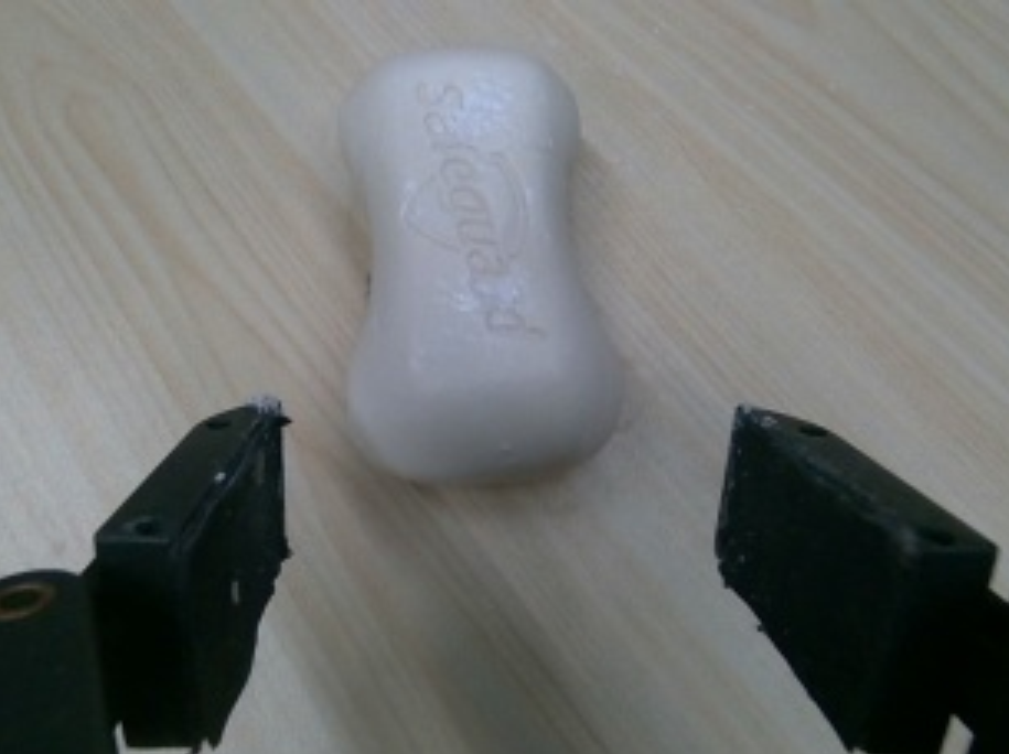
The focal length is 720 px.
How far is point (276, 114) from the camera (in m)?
0.178
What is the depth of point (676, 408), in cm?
15.6
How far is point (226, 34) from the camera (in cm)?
18.5
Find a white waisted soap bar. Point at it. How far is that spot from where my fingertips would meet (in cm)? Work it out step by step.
Where the fingertips would meet: pixel (489, 438), depth ~ 11.2 cm
White waisted soap bar: pixel (484, 388), depth ~ 12.4 cm
Ahead = object depth - fingertip depth = 12.4 - 11.2 = 1.2 cm
Right of the fingertips ~ 0.0 cm
Down from the fingertips ~ -0.8 cm
Distance = sqrt(ahead**2 + right**2 + down**2) = sqrt(1.2**2 + 0.0**2 + (-0.8)**2) = 1.4 cm
